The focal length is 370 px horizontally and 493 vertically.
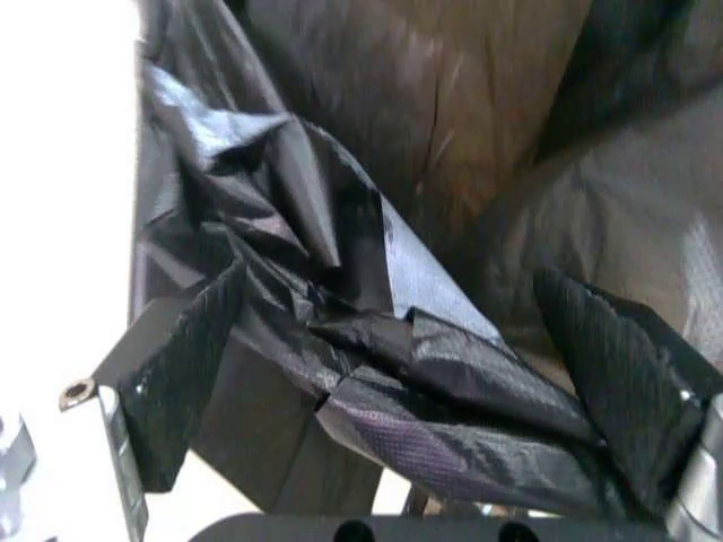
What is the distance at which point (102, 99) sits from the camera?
0.178 metres

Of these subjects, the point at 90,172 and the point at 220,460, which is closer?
the point at 90,172

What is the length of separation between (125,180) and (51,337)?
6.6 centimetres

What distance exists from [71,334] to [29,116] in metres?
0.077

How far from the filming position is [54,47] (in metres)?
0.162

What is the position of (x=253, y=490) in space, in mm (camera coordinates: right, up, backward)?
(-71, -110, -245)

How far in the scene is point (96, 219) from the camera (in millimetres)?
181

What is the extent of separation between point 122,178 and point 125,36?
0.053 metres

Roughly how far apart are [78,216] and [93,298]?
0.032 m

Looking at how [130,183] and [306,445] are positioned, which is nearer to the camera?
[130,183]

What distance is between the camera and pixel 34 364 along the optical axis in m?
0.168

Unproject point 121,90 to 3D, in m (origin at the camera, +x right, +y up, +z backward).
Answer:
(-0.121, 0.069, -0.183)

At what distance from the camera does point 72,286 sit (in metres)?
0.177

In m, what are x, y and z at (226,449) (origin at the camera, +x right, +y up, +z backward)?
(-0.083, -0.083, -0.228)

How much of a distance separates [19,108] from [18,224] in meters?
0.037

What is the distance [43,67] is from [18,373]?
0.104 metres

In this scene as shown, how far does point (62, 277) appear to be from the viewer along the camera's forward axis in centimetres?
17.3

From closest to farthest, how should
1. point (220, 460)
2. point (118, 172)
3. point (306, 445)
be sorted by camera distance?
point (118, 172)
point (220, 460)
point (306, 445)

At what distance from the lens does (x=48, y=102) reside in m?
0.163

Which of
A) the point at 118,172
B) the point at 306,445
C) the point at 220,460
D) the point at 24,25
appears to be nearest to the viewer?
the point at 24,25

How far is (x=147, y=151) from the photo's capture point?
0.186 m

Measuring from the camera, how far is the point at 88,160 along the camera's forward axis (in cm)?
17.6
